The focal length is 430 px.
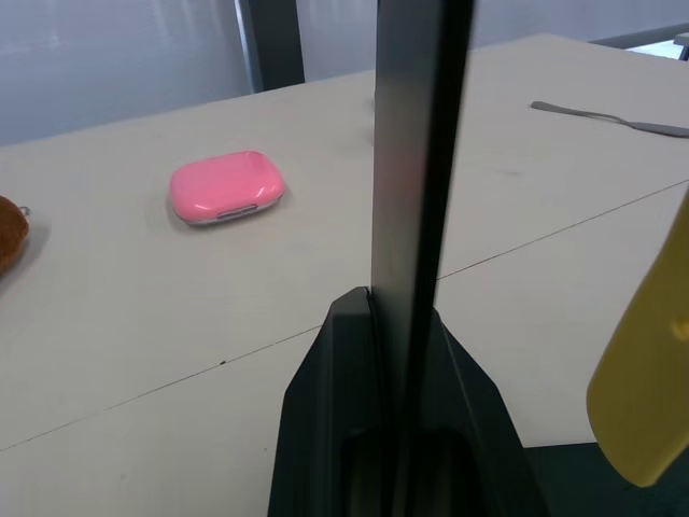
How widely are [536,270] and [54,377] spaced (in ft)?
0.81

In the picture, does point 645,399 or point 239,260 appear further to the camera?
point 239,260

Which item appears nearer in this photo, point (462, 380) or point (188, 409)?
point (462, 380)

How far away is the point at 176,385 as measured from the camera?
0.620ft

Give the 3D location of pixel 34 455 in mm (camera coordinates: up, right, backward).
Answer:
(-76, -117, -166)

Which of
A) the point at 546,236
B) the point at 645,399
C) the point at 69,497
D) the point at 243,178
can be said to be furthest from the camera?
the point at 243,178

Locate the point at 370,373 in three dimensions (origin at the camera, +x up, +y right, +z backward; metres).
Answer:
(-0.018, 0.006, -0.068)

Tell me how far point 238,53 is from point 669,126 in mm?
599

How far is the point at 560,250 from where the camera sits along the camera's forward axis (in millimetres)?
241

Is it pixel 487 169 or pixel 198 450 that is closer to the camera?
pixel 198 450

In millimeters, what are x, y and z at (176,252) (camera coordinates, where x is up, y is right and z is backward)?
(5, -102, -272)

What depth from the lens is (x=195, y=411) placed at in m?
0.18

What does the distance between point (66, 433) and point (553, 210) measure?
29.1cm

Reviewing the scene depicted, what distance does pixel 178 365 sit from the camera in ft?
0.65

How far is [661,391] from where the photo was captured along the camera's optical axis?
0.203 feet

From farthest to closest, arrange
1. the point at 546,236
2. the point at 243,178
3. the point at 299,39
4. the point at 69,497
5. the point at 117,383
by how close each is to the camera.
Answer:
the point at 299,39 > the point at 243,178 > the point at 546,236 > the point at 117,383 > the point at 69,497

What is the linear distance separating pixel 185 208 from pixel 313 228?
89 millimetres

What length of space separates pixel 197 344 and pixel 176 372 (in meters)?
0.02

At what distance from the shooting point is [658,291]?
5.7cm

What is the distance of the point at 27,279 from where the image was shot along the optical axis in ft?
0.86

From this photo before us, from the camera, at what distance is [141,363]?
20.0 centimetres

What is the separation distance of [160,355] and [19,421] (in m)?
0.06

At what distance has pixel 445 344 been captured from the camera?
0.07m
